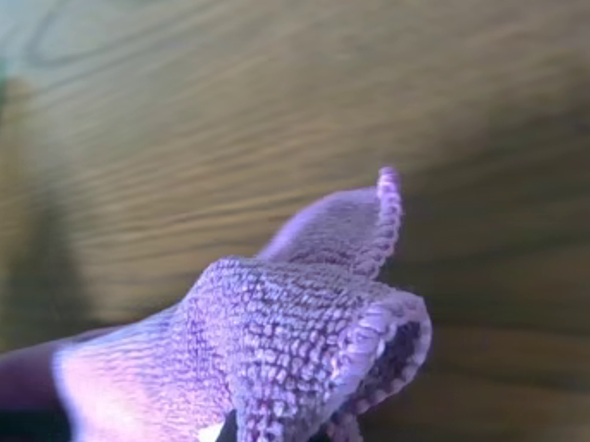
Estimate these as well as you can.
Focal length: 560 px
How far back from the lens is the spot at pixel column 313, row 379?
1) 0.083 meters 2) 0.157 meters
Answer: 1
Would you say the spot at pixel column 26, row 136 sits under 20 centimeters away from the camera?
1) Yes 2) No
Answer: 2
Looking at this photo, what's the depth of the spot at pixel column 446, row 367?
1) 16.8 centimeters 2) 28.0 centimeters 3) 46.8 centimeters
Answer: 1
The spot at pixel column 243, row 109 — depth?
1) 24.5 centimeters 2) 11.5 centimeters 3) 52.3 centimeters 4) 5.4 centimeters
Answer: 1
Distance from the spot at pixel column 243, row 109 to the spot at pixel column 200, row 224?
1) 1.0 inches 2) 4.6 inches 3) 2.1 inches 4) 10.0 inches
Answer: 3
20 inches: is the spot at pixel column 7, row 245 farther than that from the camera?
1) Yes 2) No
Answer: 2
